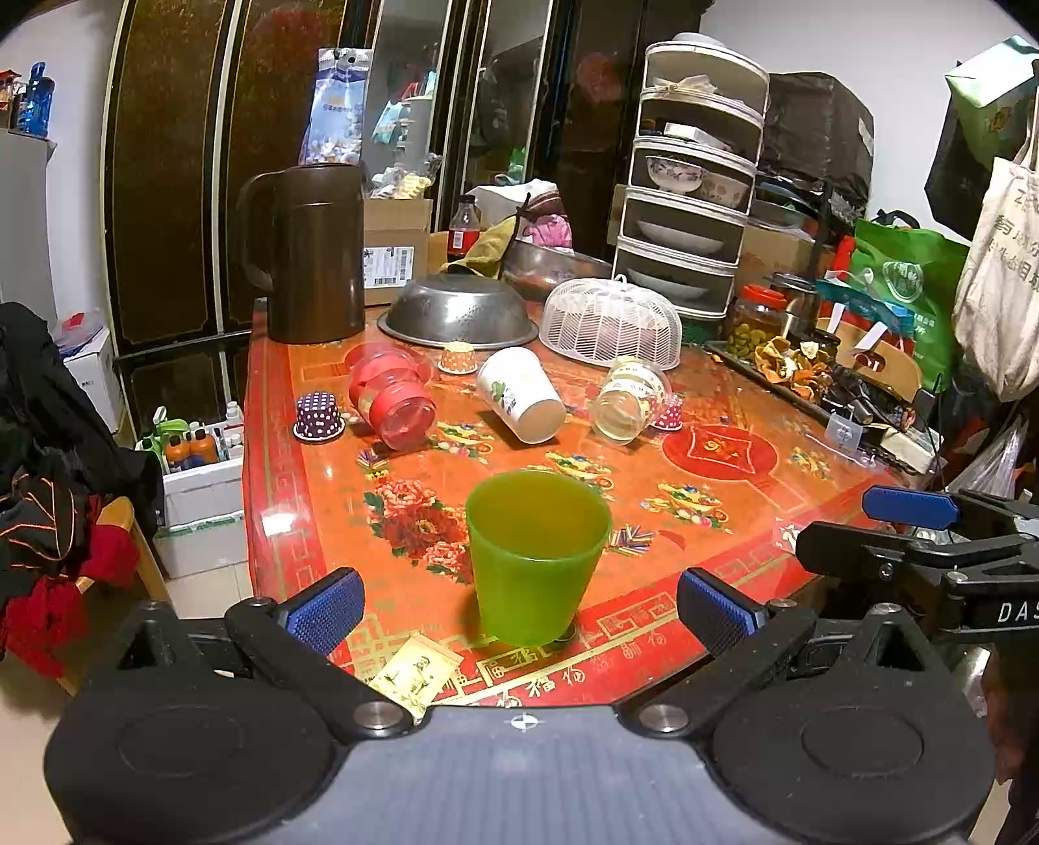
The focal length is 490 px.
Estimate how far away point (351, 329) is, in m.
0.655
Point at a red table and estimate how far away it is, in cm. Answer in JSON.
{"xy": [714, 455], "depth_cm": 48.5}
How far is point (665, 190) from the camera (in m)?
0.693
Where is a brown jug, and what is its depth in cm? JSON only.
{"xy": [312, 253], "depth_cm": 56.6}
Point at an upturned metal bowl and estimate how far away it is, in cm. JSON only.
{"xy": [458, 312], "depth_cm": 65.3}
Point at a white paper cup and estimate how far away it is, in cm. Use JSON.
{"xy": [523, 393], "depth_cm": 42.7}
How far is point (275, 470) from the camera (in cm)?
37.4
